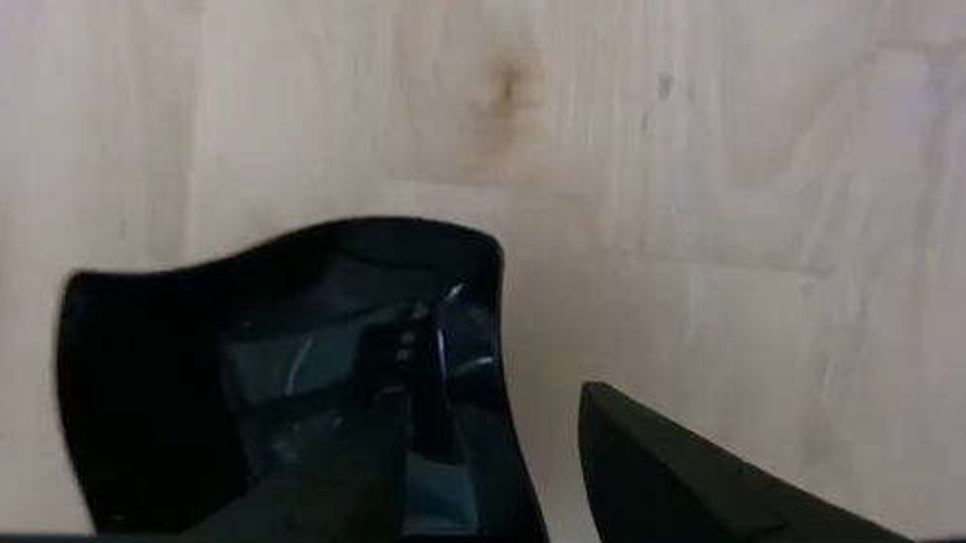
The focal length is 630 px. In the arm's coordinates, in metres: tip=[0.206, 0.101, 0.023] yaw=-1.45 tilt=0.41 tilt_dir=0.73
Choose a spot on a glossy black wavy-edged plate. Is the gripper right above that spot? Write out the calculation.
Glossy black wavy-edged plate: pixel (226, 355)
Going straight down, the gripper lands at: (483, 407)
Offset right in the image ≈ -0.045 m
Offset up in the image ≈ 0.009 m
Image right, in the arm's axes = (cos(yaw), sin(yaw)) = (cos(-1.45), sin(-1.45)) = (0.121, -0.993)
Image up, in the arm's axes = (-sin(yaw), cos(yaw)) = (0.993, 0.121)
Move = offset right × image right + offset up × image up = -0.045 × (0.121, -0.993) + 0.009 × (0.993, 0.121) = (0.003, 0.046) m
Goal = tip + move = (0.206, 0.101) + (0.003, 0.046) = (0.209, 0.147) m
Distance to move = √(0.003² + 0.046²) = 0.046 m
Lined up (within 0.02 m)? 0.046 ≥ 0.02, so no
